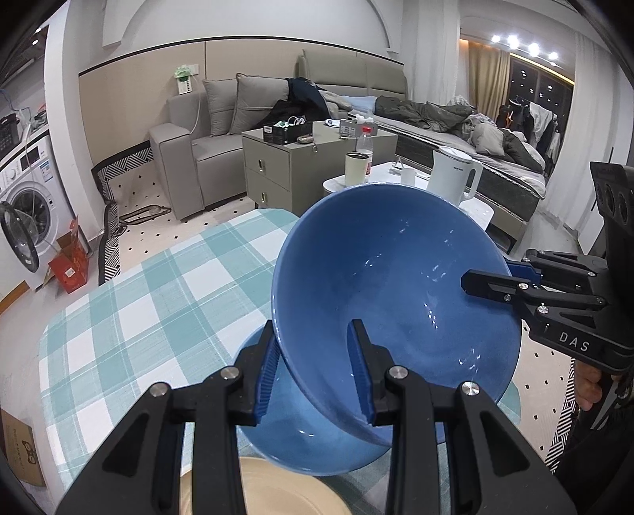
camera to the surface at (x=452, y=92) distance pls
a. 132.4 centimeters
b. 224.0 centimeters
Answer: b
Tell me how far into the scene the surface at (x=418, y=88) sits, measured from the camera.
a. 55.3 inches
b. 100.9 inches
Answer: b
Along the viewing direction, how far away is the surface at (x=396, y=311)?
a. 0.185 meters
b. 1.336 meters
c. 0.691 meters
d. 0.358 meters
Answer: a
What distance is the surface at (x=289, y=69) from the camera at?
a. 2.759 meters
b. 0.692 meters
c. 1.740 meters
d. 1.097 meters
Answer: c
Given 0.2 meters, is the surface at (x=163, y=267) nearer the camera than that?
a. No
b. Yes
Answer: a
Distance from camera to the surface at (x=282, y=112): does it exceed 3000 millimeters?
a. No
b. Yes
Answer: a
